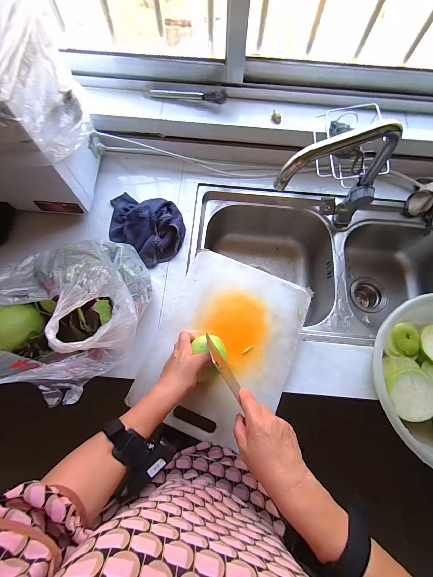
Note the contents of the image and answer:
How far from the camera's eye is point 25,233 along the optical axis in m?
0.678

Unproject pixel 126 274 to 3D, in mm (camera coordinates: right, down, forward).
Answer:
(-176, -27, 495)

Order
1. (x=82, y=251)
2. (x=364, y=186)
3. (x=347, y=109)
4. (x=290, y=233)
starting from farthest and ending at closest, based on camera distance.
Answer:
(x=290, y=233), (x=347, y=109), (x=364, y=186), (x=82, y=251)

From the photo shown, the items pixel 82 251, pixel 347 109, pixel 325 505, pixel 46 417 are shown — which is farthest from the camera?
pixel 46 417

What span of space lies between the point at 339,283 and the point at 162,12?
70.6cm

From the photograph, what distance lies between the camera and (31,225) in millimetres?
676

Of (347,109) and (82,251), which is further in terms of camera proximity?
(347,109)

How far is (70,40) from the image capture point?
1.940 ft

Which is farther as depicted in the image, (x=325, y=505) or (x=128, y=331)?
(x=128, y=331)

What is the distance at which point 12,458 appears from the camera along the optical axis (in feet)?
4.363

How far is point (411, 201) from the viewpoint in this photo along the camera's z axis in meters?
0.648

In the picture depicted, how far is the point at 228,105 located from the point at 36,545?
2.627 feet

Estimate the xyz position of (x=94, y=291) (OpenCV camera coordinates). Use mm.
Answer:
(-180, 5, 373)

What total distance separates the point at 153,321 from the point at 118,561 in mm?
388

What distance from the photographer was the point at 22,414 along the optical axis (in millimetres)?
1311

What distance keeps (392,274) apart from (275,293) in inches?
23.54

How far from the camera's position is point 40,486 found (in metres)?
0.252

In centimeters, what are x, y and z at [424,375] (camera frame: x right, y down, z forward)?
(40.1, 16.7, 48.6)

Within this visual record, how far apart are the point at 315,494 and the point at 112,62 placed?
2.761 feet

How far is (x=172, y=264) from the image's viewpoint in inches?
23.28

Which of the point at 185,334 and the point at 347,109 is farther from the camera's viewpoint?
the point at 347,109

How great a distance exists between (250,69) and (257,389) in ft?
2.338

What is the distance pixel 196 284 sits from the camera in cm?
56.1
